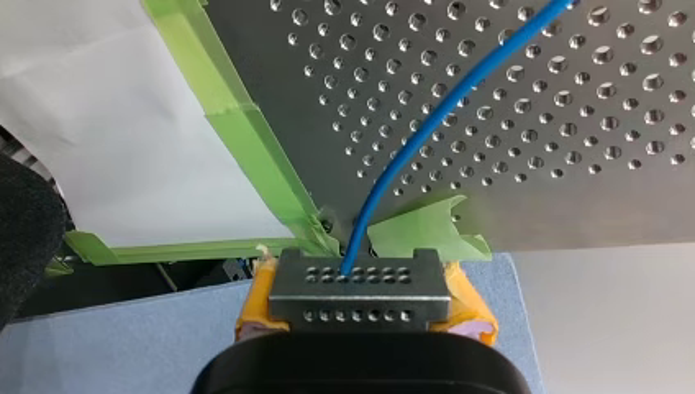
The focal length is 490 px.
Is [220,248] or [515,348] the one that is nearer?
[515,348]

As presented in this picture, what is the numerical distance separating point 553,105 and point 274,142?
0.177 meters

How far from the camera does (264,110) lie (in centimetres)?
32.2

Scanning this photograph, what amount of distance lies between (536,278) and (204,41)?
35.2 cm

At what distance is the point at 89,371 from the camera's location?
0.553 meters

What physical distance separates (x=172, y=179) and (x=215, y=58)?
140 millimetres

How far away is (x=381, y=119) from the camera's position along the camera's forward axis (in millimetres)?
300

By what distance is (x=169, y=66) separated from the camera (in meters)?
0.318

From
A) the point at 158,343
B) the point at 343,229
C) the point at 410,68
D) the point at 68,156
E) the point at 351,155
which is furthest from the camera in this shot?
the point at 158,343

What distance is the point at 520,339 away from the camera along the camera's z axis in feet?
1.392

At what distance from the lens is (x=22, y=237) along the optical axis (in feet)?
1.555

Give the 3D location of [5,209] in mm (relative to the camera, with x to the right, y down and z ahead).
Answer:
(-329, -1, 474)

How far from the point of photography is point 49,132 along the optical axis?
0.437 metres

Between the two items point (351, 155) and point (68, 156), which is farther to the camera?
point (68, 156)

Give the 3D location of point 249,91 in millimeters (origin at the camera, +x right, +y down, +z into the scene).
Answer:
(-63, -76, 313)

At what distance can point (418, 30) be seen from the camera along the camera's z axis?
253 millimetres

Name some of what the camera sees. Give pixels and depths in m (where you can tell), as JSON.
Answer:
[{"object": "green tape", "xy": [246, 140], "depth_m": 0.346}, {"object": "blue cable", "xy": [410, 140]}, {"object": "perforated table", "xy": [572, 189], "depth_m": 0.298}]

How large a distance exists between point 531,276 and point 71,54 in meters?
0.418
